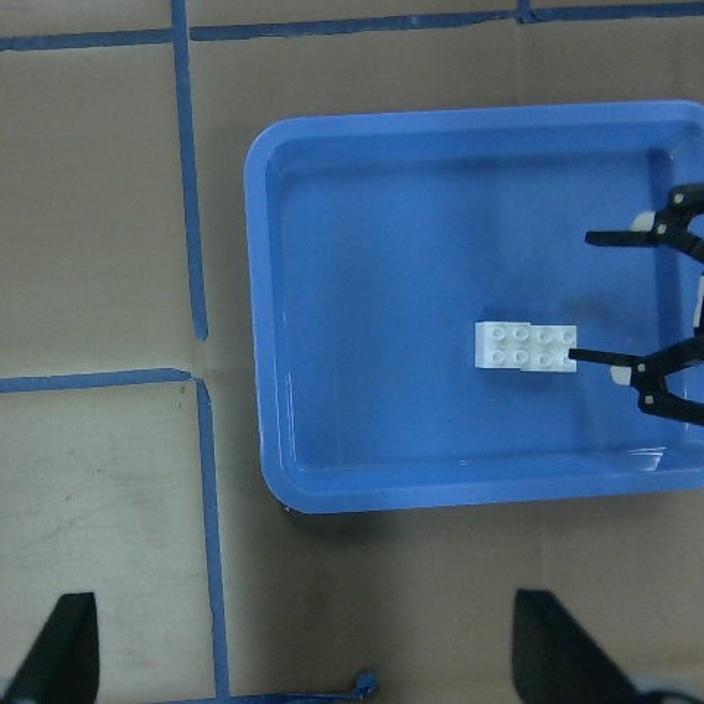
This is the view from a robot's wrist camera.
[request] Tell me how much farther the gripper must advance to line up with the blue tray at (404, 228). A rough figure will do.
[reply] Close to 35 centimeters.
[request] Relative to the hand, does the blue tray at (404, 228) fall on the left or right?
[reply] It's right for the blue tray at (404, 228).
